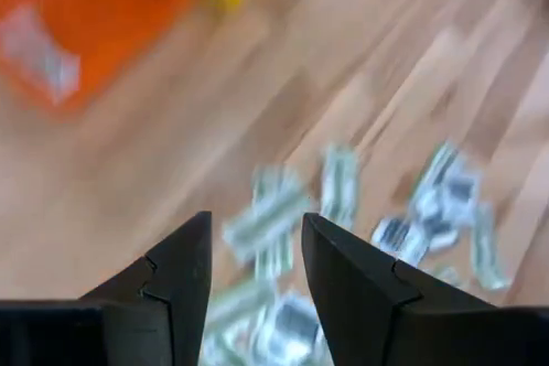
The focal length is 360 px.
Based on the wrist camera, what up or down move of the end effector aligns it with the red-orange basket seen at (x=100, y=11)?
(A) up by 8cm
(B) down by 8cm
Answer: A
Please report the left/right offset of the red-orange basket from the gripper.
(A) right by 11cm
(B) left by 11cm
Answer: B
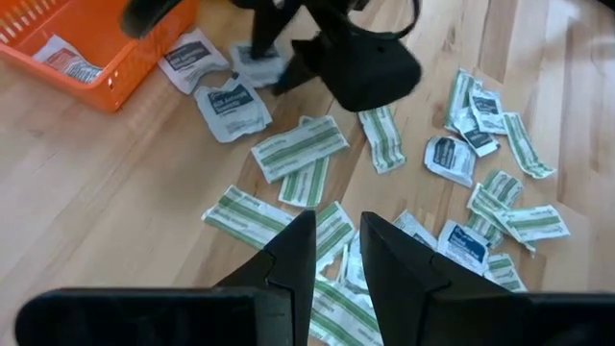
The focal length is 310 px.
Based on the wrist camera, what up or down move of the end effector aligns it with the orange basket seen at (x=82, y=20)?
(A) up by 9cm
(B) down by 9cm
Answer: A
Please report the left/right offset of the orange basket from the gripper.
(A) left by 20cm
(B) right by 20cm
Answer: A
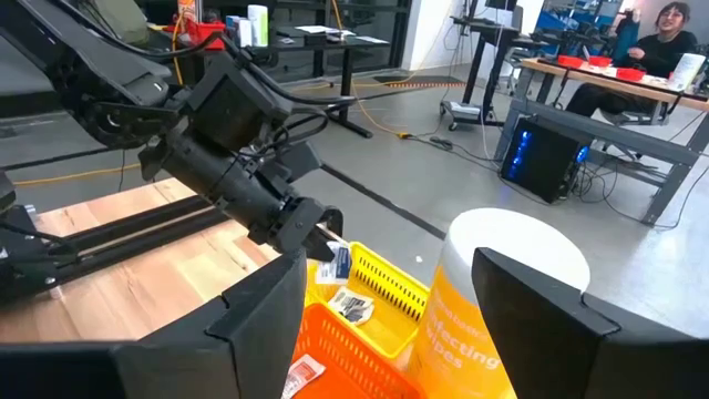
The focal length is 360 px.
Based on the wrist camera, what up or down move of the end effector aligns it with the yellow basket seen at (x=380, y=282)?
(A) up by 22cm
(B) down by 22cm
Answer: B
